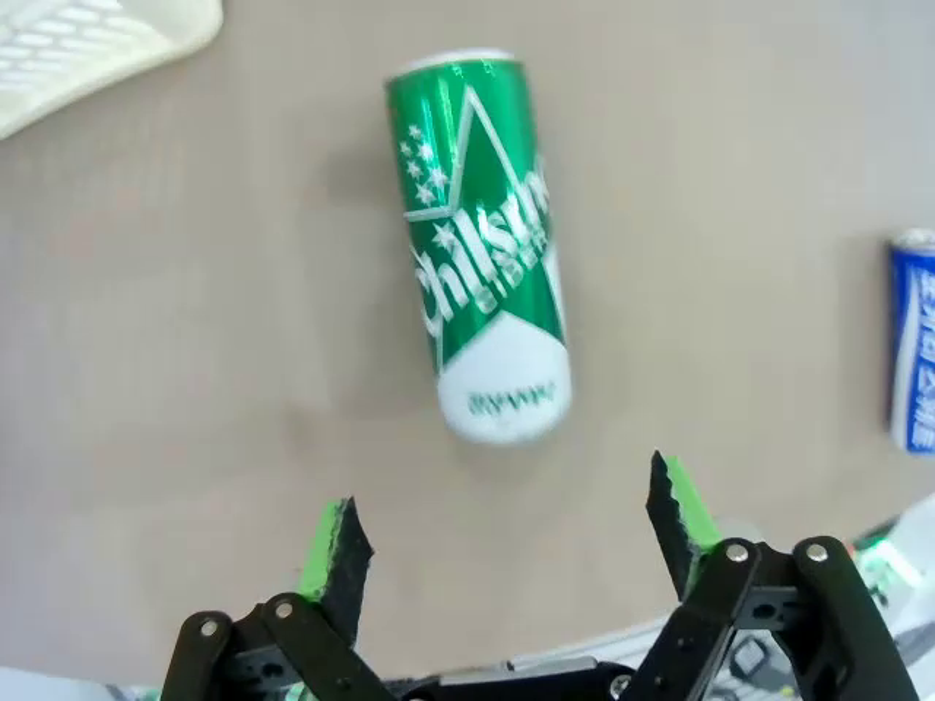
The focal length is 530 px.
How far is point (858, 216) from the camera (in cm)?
23.5
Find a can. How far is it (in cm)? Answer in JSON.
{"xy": [459, 105], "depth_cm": 15.2}
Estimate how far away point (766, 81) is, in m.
0.209
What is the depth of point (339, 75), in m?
0.189
